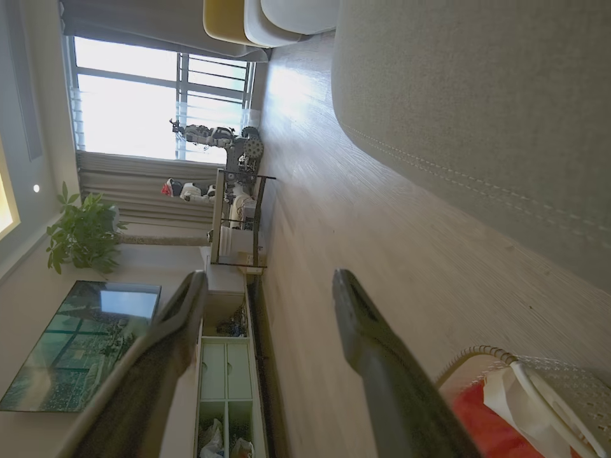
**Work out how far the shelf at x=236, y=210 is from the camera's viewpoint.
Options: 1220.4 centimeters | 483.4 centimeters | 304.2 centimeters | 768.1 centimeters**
304.2 centimeters

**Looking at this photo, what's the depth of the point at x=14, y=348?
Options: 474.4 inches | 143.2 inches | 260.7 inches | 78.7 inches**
78.7 inches

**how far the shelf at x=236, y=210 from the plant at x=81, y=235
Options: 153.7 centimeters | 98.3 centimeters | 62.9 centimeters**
153.7 centimeters

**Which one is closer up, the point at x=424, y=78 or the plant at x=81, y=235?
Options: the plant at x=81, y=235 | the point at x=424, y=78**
the point at x=424, y=78

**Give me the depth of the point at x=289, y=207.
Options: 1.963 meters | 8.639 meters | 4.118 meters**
1.963 meters

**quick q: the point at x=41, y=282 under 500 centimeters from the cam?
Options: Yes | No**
Yes

